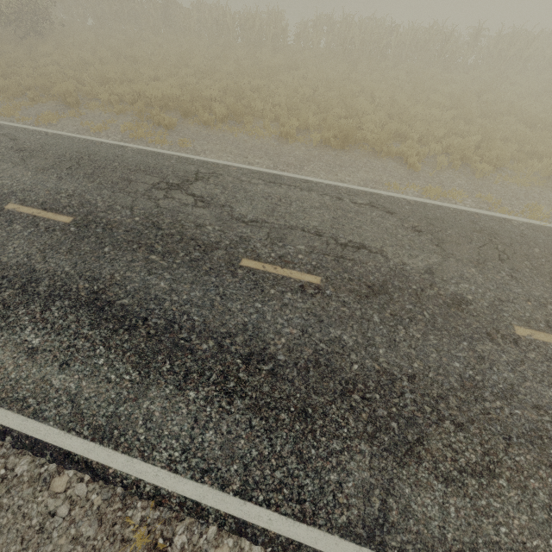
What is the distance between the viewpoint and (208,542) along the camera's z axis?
3.24 meters

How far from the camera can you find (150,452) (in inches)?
144

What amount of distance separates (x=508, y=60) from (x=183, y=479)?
23.2m

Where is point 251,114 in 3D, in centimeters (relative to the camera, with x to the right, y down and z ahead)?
(-98, -646, 1103)

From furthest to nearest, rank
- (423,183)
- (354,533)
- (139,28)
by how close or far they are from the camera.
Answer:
(139,28) > (423,183) > (354,533)

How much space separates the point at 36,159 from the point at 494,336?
11858 mm

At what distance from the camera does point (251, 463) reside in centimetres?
360

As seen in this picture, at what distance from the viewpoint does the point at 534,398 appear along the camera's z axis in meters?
4.14

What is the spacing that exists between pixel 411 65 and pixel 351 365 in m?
16.5

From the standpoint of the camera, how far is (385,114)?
11172 millimetres

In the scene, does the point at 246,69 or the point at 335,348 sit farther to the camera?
the point at 246,69

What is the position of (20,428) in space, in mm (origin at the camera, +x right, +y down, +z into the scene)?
(-3525, 2099, 3805)

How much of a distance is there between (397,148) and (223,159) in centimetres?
556

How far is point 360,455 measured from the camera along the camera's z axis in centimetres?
367

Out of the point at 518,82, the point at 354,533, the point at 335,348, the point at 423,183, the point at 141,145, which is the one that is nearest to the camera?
the point at 354,533

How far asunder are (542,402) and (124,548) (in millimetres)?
5943

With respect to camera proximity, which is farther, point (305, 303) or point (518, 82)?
point (518, 82)

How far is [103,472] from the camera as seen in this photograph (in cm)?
357

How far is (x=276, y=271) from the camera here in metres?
5.50

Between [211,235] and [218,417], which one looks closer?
[218,417]

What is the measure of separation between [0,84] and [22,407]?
14.2m

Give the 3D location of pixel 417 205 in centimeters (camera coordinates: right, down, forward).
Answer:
(368, -182, 716)

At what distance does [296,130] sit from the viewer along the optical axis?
1005 centimetres
